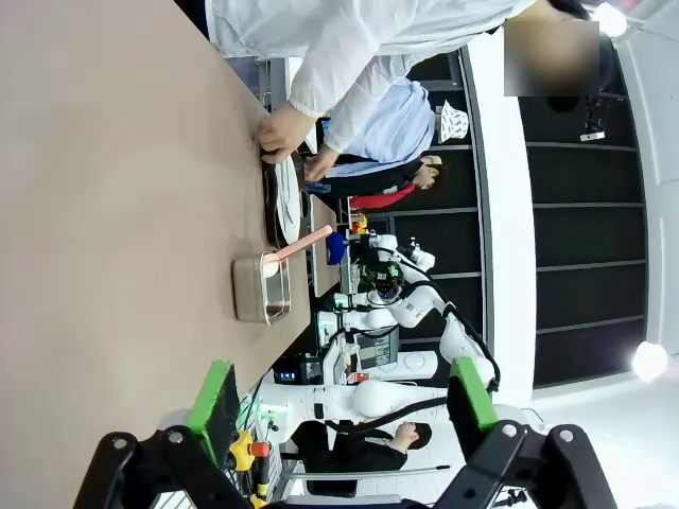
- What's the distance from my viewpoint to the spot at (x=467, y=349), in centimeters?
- Looks like 122.2 centimeters.
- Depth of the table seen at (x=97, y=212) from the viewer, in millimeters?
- About 298 millimeters.
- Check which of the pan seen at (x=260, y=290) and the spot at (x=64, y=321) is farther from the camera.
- The pan seen at (x=260, y=290).
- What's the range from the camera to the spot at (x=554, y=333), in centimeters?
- Somewhere near 439.0 centimeters.
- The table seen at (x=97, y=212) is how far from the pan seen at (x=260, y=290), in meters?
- It comes to 0.330 meters.
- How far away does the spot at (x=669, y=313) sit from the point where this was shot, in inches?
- 142.1 inches.
